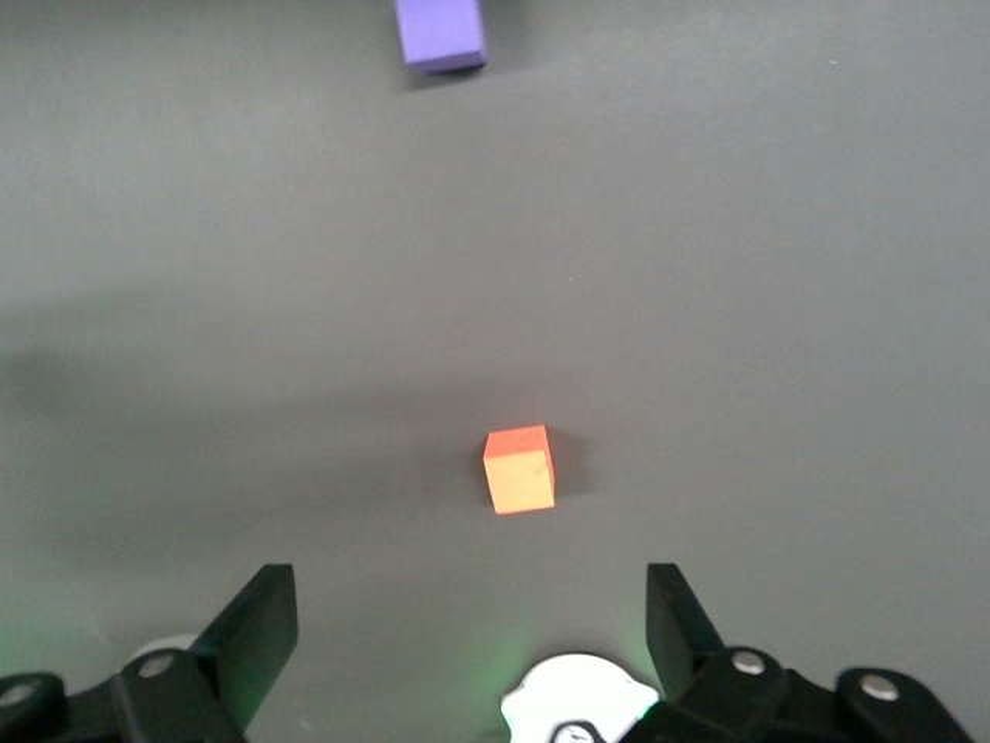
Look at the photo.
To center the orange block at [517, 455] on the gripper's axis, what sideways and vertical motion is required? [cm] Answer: The gripper should go 3.3 centimeters right and 6.9 centimeters down.
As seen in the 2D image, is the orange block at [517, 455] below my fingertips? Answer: No.
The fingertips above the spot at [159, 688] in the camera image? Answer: Yes.
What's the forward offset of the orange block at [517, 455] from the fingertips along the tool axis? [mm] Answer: Close to 416 millimeters.
